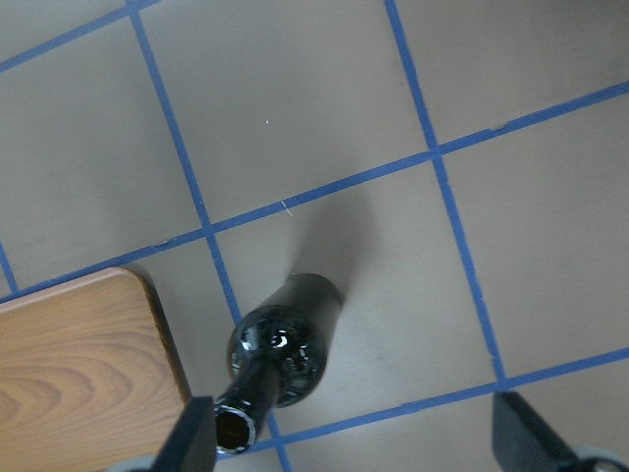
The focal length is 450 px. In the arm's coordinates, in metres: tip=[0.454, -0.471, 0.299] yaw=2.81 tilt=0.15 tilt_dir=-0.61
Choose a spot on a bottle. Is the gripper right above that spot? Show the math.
Bottle: at (280, 350)
Going straight down, the gripper lands at: (373, 278)
Gap right in the image ≈ -0.057 m
Gap up in the image ≈ -0.023 m
Image right, in the arm's axes = (cos(yaw), sin(yaw)) = (cos(2.81), sin(2.81)) = (-0.946, 0.326)
Image up, in the arm's axes = (-sin(yaw), cos(yaw)) = (-0.326, -0.946)
Move = gap right · image right + gap up · image up = -0.057 · (-0.946, 0.326) + (-0.023) · (-0.326, -0.946) = (0.061, 0.003) m
Target = tip + move = (0.454, -0.471) + (0.061, 0.003) = (0.515, -0.468) m
Distance to move = √(0.061² + 0.003²) = 0.061 m
Lined up (within 0.02 m)? 0.061 ≥ 0.02, so no
